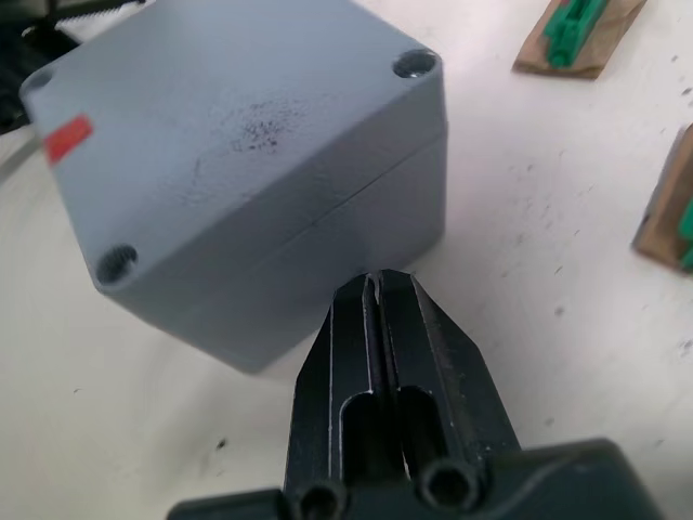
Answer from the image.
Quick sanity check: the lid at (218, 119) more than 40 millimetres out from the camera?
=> Yes.
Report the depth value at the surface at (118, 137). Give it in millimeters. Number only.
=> 77
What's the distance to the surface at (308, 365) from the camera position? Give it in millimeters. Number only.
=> 75
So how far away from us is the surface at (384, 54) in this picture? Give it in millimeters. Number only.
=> 74
